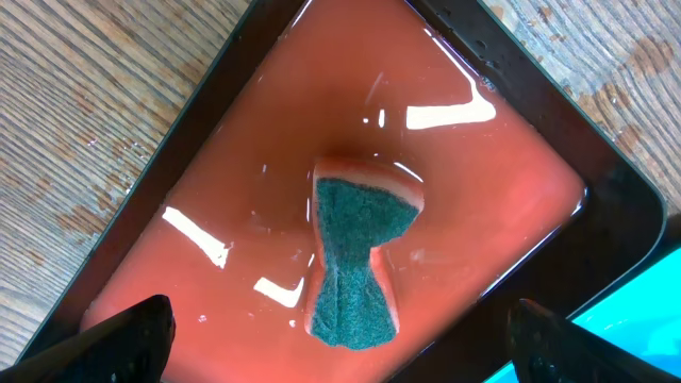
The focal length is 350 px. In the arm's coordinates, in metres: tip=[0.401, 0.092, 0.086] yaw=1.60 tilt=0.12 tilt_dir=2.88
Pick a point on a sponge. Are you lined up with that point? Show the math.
Sponge: pixel (367, 197)
Where the gripper would land: (335, 222)
Error right in the image ≈ 0.014 m
Error up in the image ≈ 0.013 m
Image right, in the arm's axes = (cos(yaw), sin(yaw)) = (cos(1.60), sin(1.60)) = (-0.029, 1.000)
Image up, in the arm's axes = (-sin(yaw), cos(yaw)) = (-1.000, -0.029)
Move = error right × image right + error up × image up = 0.014 × (-0.029, 1.000) + 0.013 × (-1.000, -0.029) = (-0.013, 0.014) m
Target = tip + move = (0.401, 0.092) + (-0.013, 0.014) = (0.388, 0.106) m
Distance to move = √((-0.013)² + 0.014²) = 0.019 m
Lined up (within 0.02 m)? 0.019 < 0.02, so yes
